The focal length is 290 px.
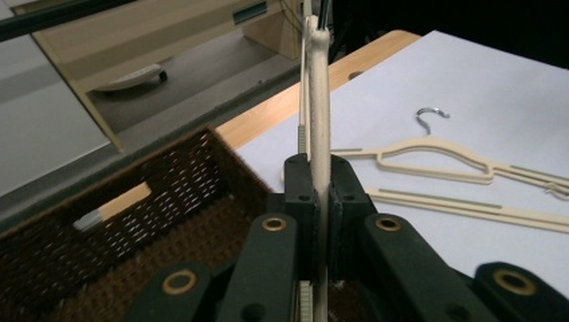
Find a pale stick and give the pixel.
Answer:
(320, 106)

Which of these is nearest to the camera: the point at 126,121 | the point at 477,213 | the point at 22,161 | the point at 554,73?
the point at 477,213

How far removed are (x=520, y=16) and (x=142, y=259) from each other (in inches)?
48.21

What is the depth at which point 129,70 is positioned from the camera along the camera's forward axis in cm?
129.8

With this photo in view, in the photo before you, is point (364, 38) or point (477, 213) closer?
point (477, 213)

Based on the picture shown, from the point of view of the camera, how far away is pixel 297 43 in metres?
1.785

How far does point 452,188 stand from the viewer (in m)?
0.393

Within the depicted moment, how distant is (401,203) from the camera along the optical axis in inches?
15.00

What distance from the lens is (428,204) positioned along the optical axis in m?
0.375

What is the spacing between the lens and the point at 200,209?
397 mm

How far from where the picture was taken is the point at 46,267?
0.298m

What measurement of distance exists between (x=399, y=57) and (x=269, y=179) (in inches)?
16.58

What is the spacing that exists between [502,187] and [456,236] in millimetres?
111

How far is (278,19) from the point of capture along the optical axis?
1.776 m

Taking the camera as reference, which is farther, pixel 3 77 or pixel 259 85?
pixel 259 85

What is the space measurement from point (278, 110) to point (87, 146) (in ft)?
3.789

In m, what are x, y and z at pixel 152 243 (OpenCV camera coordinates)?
(-0.168, 0.105, 0.367)

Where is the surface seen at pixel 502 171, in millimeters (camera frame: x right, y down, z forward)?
(303, 14, 401)
